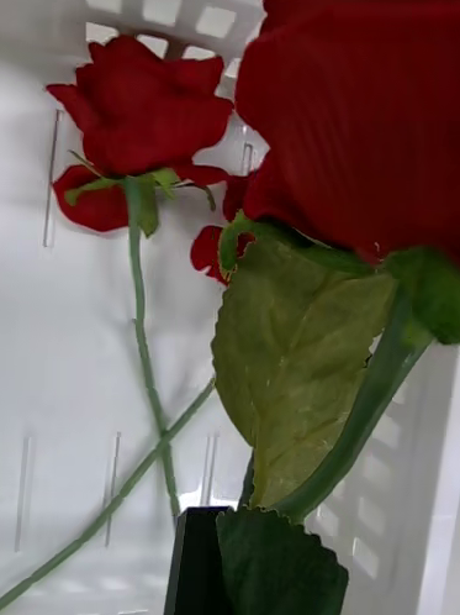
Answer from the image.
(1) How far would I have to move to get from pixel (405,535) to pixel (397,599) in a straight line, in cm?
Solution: About 3.3 cm apart.
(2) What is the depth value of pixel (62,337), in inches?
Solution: It's about 10.6 in away.
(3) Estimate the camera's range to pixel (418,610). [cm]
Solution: The camera is 24.1 cm from pixel (418,610).
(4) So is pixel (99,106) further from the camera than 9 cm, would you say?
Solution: Yes
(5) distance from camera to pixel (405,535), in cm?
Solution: Depth: 25.3 cm.
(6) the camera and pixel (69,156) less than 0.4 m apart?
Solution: Yes
